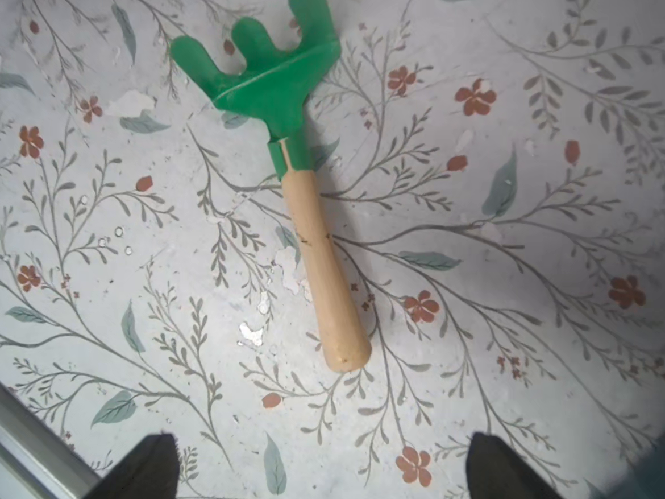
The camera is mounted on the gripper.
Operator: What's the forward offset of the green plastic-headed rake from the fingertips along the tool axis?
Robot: 13.9 cm.
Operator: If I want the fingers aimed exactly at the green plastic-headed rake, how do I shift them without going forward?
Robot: Left 2.9 cm; up 6.4 cm.
